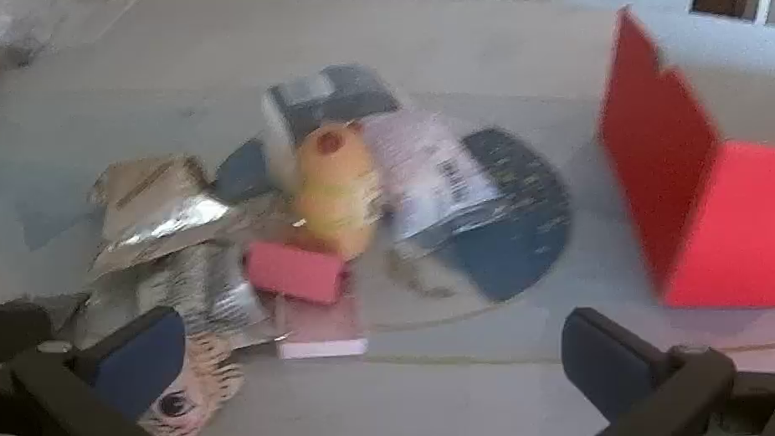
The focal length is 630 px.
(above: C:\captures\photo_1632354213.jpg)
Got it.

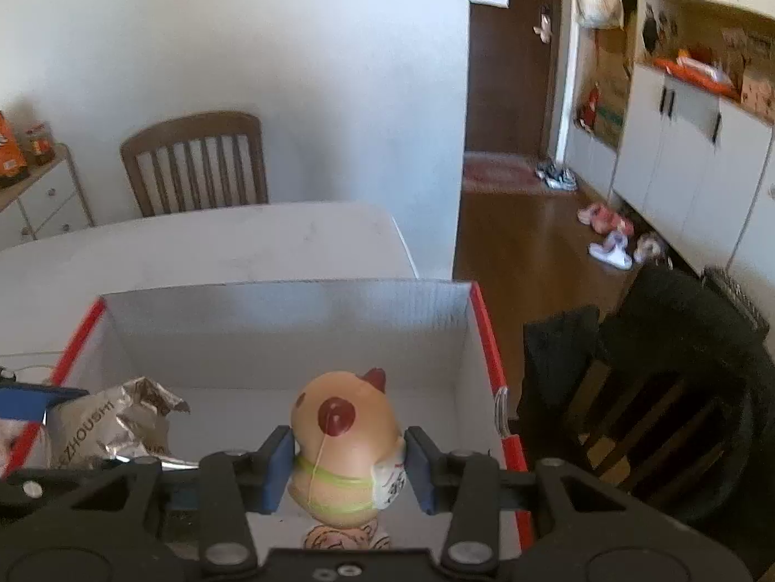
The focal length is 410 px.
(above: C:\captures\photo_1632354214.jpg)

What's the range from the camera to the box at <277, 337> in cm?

30.0 cm

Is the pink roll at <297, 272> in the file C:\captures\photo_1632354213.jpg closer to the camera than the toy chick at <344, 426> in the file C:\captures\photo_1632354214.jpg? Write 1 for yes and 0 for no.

0

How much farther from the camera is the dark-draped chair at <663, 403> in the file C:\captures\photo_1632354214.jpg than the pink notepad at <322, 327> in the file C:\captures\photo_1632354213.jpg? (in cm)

12.9 cm

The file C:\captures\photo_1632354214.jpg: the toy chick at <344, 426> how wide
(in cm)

3.4 cm

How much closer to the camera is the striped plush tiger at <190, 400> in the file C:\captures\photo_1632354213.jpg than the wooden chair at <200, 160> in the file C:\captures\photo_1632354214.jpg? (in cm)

88.4 cm

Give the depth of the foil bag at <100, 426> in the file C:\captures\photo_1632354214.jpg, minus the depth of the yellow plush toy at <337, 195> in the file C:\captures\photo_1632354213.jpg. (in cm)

-18.8 cm

